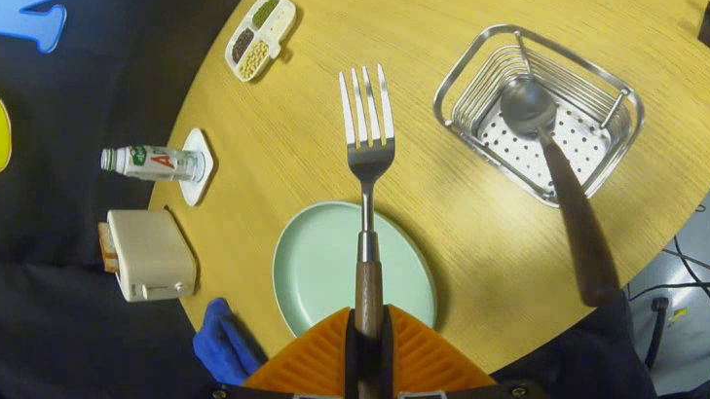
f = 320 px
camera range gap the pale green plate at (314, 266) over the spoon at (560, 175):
0.217 m
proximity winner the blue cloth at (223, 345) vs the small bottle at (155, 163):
the blue cloth
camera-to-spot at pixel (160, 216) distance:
0.593 m
